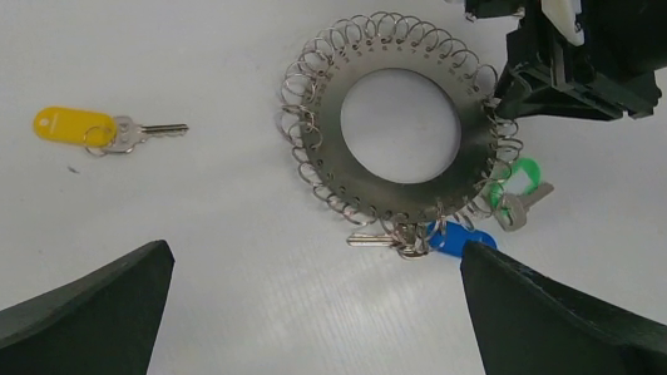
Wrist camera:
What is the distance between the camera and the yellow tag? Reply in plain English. It's 12 in away.
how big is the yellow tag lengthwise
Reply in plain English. Maybe 2 in.
